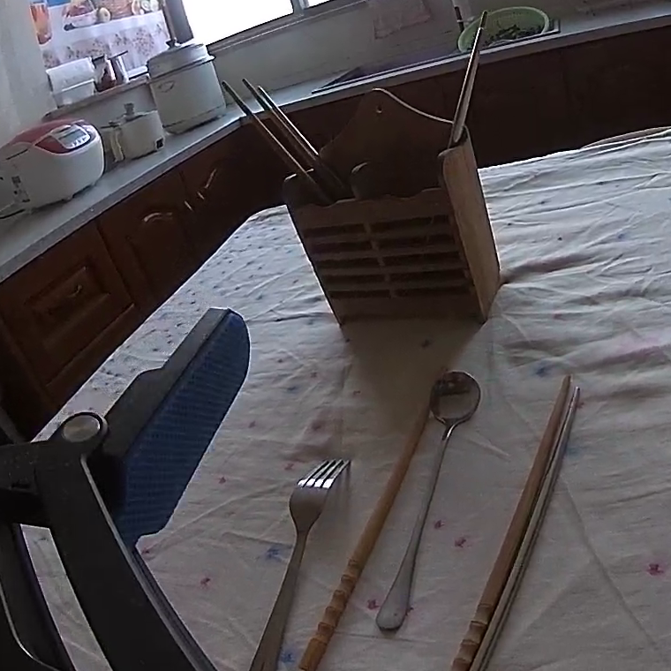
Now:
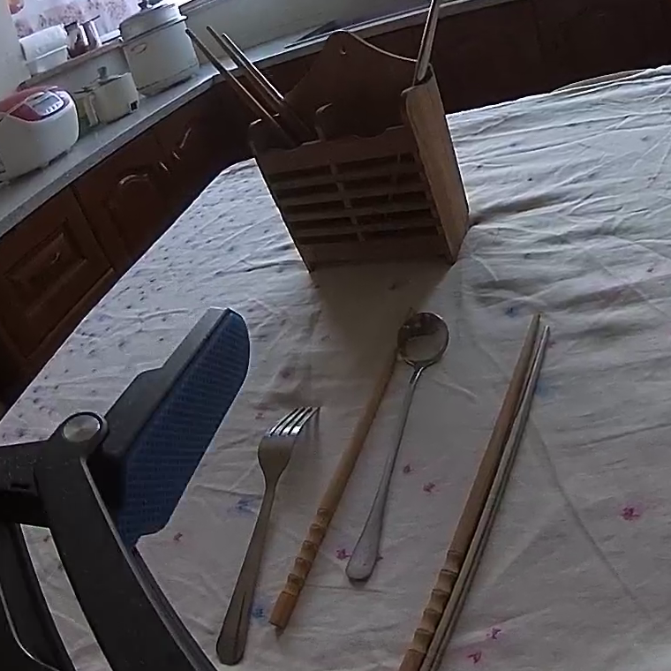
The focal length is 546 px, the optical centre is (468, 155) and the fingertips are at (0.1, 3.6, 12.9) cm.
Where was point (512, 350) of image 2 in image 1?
[542, 410]
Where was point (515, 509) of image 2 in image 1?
[543, 565]
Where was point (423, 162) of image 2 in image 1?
[457, 224]
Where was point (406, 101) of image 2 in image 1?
[443, 164]
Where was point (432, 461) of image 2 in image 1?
[463, 517]
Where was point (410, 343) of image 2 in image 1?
[442, 401]
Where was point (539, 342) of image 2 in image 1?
[569, 403]
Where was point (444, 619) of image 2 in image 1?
[473, 667]
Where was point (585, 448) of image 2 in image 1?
[613, 507]
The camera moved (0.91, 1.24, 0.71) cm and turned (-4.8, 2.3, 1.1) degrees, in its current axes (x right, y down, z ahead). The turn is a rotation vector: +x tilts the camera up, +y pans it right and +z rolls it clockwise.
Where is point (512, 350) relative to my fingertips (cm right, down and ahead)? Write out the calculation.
Match in image 1: (542, 410)
Lens distortion: too large to triangulate
Depth by eye ≈ 31.2 cm
Right of the camera ≈ 2.6 cm
Down from the camera ≈ 11.7 cm
From the fingertips = (right, down, depth) - fingertips = (2.6, 11.7, 31.2) - (0.1, 3.6, 12.9) = (2.5, 8.1, 18.3) cm
Between the fingers? no
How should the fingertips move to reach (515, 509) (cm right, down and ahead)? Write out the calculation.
Match in image 1: (543, 565)
Lens distortion: too large to triangulate
Depth by eye ≈ 21.0 cm
Right of the camera ≈ 2.1 cm
Down from the camera ≈ 16.1 cm
From the fingertips = (right, down, depth) - fingertips = (2.1, 16.1, 21.0) - (0.1, 3.6, 12.9) = (2.0, 12.5, 8.1) cm
Between the fingers? no
